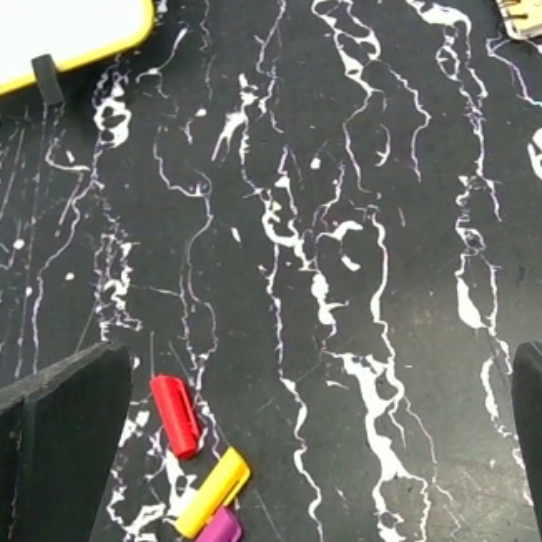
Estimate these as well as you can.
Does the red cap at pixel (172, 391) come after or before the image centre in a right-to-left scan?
after
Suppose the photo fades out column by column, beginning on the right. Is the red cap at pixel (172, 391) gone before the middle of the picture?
no
